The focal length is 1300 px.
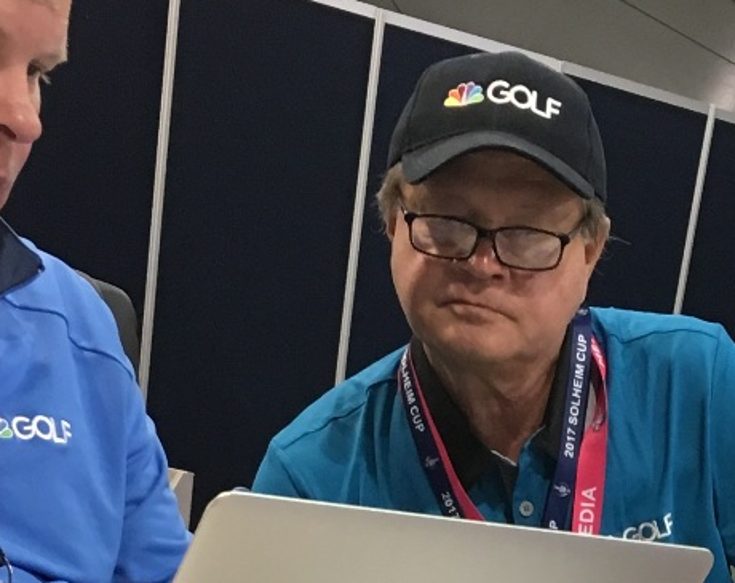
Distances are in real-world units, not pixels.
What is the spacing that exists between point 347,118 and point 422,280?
331cm

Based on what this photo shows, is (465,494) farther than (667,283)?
No

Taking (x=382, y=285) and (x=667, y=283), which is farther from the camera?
(x=667, y=283)

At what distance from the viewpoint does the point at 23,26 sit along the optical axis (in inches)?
49.5

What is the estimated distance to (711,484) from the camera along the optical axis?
1.69 m

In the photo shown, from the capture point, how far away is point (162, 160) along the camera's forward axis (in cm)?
440

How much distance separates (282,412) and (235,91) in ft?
3.82

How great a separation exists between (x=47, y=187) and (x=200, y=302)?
0.70 m

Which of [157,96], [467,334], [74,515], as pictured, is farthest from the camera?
[157,96]

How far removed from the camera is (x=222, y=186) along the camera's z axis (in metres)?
4.56

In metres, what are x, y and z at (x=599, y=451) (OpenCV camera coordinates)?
(0.29, 0.20, 1.65)

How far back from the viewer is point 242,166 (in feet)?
15.1

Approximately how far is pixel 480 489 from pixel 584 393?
0.58 feet

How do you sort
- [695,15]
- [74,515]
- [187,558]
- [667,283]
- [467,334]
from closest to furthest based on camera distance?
[187,558], [74,515], [467,334], [667,283], [695,15]

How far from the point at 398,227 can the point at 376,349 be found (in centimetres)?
338

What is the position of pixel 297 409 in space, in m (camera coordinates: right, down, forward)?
(-0.25, 0.43, 4.72)

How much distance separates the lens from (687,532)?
1.68 meters

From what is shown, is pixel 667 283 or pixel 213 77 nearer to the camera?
pixel 213 77

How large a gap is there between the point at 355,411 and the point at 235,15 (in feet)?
9.96

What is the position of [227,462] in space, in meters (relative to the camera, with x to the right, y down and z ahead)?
(-0.50, 0.61, 4.60)

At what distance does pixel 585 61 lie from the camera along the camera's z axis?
32.8 feet

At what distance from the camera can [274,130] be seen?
4.67m

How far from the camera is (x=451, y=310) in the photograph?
1.57m
